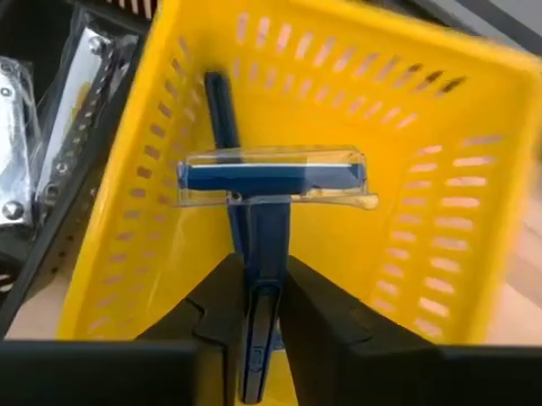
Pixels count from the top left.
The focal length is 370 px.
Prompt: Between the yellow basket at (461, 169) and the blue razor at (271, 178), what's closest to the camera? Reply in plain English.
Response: The blue razor.

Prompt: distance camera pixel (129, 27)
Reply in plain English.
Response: That's 16.7 centimeters.

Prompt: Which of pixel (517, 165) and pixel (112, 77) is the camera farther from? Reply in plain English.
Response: My answer is pixel (112, 77).

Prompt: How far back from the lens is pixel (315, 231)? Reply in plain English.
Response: 16.0 centimeters, roughly.

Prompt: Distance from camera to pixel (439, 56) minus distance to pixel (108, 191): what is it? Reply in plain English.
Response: Pixel (439, 56) sits 2.4 centimeters further back.

